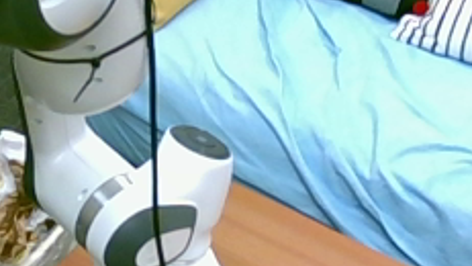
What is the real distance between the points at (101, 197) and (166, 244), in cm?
7.9
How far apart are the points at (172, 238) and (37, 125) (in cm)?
17.0
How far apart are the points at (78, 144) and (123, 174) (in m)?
0.055
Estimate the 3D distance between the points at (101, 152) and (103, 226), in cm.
9.1
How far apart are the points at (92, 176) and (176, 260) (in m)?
0.121
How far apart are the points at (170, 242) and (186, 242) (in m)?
0.028
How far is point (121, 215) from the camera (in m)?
0.796
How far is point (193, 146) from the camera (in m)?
0.836
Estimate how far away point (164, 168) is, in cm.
82.5
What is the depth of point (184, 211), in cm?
82.1
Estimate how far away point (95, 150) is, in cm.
84.9
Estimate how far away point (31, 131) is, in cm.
79.1
